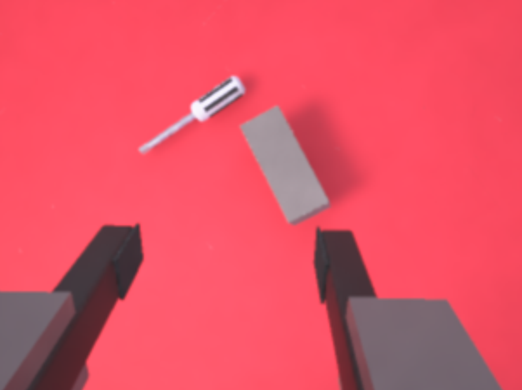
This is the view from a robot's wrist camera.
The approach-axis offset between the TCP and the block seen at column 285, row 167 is 20.9 centimetres.
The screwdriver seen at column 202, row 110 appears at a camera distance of 37.6 centimetres.
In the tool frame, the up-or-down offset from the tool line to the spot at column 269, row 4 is 6.5 centimetres up.
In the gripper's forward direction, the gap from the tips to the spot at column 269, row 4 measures 33.8 centimetres.
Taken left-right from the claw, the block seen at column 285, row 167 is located 2.5 centimetres to the right.
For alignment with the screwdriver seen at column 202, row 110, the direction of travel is left.
